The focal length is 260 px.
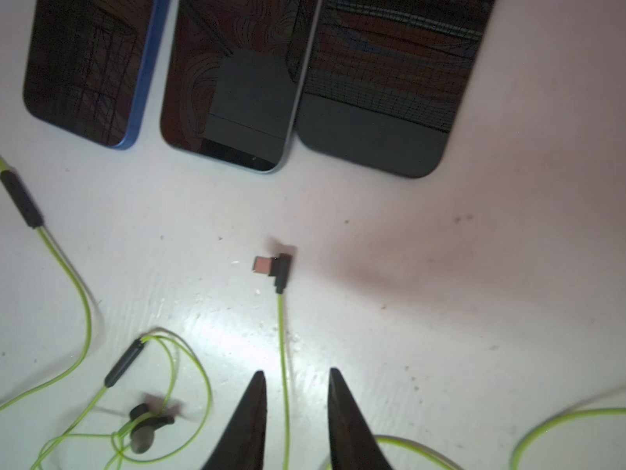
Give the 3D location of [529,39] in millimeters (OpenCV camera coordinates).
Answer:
(98, -83, 125)

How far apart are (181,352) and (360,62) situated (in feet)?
0.587

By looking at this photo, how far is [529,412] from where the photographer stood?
0.462 ft

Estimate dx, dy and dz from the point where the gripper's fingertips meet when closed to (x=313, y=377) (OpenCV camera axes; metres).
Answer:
(0.005, 0.025, 0.055)

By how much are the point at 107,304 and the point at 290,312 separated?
0.382 feet

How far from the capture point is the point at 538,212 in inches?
5.17

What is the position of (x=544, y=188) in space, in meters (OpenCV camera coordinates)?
(0.109, -0.021, 0.130)

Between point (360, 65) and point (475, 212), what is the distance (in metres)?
0.087

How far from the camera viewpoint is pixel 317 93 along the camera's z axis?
0.130m

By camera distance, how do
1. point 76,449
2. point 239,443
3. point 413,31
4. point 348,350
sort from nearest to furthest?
point 239,443, point 413,31, point 348,350, point 76,449

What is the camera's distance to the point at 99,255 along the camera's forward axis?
0.155 metres

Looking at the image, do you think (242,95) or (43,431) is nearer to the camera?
(242,95)

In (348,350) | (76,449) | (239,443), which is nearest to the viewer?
(239,443)

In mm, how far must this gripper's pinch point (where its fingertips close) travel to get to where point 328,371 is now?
59

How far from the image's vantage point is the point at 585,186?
12.8 centimetres

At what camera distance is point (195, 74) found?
0.438 ft

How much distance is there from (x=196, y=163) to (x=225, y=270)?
59mm

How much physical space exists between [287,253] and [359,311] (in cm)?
4.9

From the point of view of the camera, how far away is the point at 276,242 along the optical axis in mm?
145

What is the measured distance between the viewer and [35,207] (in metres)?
0.156

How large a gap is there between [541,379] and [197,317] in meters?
0.186

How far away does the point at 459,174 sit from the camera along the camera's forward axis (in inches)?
5.23

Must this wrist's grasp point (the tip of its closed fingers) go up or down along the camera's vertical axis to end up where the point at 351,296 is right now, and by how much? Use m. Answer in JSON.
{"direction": "up", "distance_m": 0.020}

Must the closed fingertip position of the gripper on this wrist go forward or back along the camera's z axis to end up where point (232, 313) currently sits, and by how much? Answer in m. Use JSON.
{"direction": "forward", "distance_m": 0.056}

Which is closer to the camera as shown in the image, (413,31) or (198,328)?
(413,31)

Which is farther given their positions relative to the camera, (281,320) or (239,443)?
(281,320)

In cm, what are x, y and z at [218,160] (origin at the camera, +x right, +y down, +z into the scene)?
(-5.2, -3.8, 13.9)
